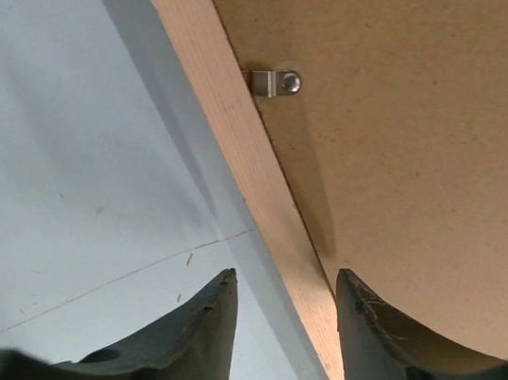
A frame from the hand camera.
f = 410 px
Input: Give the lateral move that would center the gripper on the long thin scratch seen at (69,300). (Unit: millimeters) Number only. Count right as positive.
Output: -89
